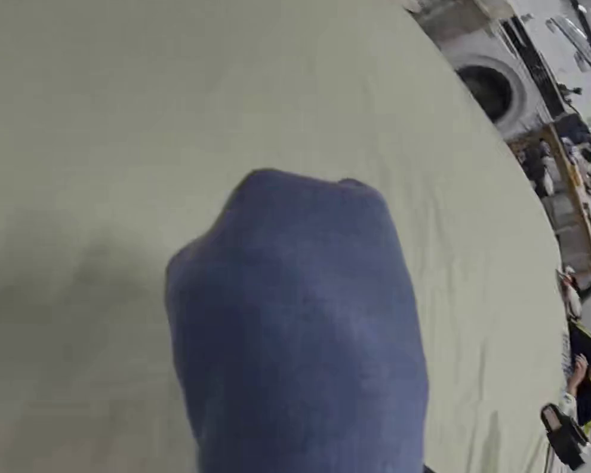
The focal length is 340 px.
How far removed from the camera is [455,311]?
1.449 feet

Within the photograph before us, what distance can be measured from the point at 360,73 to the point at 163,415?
1.535 feet

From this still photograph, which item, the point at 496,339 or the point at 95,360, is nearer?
the point at 95,360

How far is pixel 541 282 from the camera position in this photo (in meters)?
0.884

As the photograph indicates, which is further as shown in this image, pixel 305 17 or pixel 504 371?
pixel 504 371

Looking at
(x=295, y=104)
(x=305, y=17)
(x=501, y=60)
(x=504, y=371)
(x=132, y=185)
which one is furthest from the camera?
(x=501, y=60)

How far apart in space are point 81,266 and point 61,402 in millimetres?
75

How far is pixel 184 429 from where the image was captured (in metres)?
0.176

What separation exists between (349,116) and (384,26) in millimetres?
380

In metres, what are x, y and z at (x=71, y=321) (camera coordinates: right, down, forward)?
(-0.123, 0.042, 0.156)

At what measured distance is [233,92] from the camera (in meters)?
0.279

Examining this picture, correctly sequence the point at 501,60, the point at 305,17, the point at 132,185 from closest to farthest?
the point at 132,185, the point at 305,17, the point at 501,60

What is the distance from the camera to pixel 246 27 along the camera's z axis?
0.317 meters

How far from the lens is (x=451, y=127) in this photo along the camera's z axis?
25.89 inches

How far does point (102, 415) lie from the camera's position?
150mm

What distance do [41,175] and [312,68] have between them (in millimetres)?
308

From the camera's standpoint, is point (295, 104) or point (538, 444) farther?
point (538, 444)

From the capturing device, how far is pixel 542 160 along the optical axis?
3.762 m

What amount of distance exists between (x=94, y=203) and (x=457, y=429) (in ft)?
1.606

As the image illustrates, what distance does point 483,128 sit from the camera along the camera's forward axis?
882mm

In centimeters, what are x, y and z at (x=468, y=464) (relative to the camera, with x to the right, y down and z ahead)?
(25.7, 33.4, 38.3)

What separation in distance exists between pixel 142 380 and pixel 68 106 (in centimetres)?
17.9

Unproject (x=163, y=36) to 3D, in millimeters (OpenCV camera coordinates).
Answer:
(-111, -171, 246)
